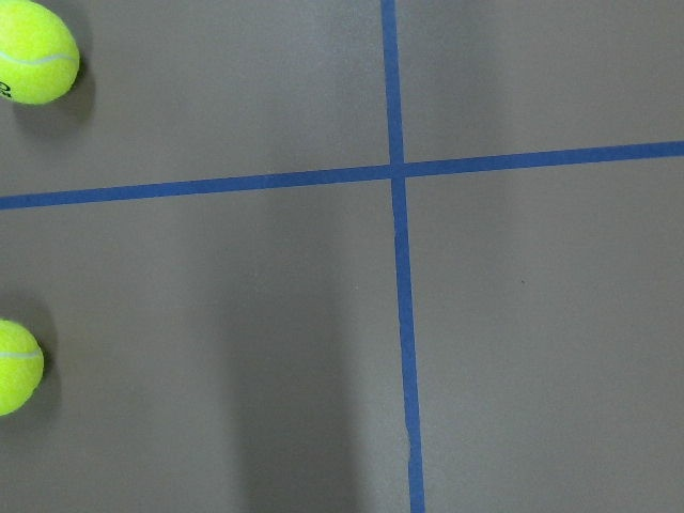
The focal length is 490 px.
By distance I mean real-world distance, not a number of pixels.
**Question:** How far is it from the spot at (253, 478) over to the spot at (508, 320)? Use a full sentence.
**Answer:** The distance separating the spot at (253, 478) and the spot at (508, 320) is roughly 0.22 m.

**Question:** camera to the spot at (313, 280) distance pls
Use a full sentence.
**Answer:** The depth of the spot at (313, 280) is 0.36 m.

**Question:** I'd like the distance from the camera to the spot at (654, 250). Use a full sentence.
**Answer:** Looking through the camera, the spot at (654, 250) is about 0.34 m away.

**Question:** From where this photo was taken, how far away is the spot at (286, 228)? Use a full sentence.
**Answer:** The spot at (286, 228) lies at roughly 0.36 m from the camera.

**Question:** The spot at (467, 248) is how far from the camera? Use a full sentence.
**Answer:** The camera sees the spot at (467, 248) at a depth of 0.35 m.

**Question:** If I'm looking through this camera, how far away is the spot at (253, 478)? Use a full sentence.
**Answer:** The spot at (253, 478) appears at a camera distance of 0.36 m.

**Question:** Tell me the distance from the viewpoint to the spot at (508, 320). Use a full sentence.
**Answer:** Seen from the camera, the spot at (508, 320) lies at a depth of 0.34 m.

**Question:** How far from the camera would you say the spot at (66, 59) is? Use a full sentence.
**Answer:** From the viewpoint of this photo, the spot at (66, 59) is 0.34 m away.

